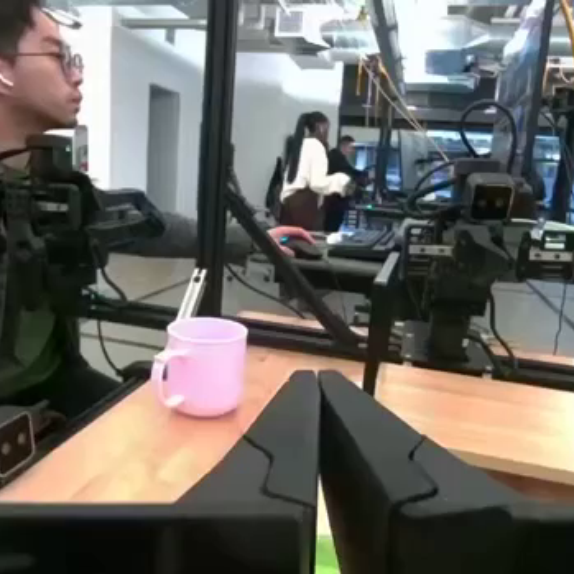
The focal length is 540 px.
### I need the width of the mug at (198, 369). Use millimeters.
94 millimeters

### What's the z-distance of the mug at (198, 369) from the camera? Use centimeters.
55.1 centimeters

